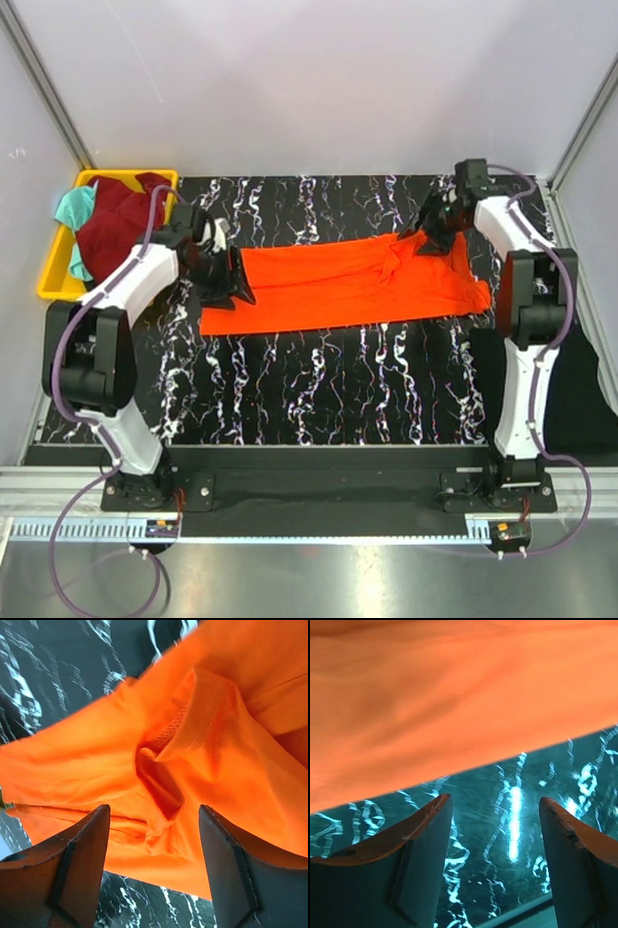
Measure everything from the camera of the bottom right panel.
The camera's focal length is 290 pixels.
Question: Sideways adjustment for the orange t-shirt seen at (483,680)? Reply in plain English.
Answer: 0.9 cm to the left.

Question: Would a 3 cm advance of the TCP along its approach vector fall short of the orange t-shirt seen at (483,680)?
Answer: Yes.

